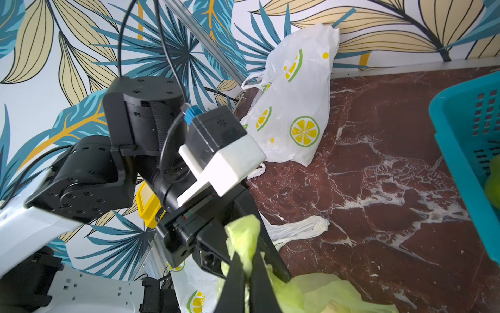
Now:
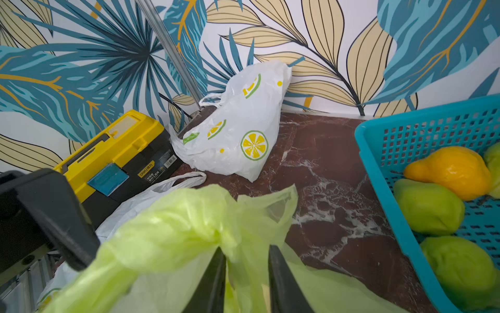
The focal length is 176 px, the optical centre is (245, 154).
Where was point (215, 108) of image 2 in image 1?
[257, 89]
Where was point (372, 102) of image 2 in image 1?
[463, 41]
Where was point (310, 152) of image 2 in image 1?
[370, 125]
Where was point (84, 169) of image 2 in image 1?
hidden
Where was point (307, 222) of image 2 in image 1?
[371, 206]
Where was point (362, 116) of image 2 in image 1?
[447, 63]
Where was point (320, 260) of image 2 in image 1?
[387, 244]
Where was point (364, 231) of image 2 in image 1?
[443, 216]
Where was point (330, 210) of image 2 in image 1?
[398, 192]
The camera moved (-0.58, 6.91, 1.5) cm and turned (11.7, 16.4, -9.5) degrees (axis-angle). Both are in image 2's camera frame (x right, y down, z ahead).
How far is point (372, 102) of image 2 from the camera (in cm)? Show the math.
In image 1: (463, 41)
Lens distortion: small, but non-square pixels can throw off triangulation
Depth ≈ 45.1 cm
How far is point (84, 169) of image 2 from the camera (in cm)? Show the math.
In image 1: hidden, so can't triangulate
Depth ≈ 40.8 cm
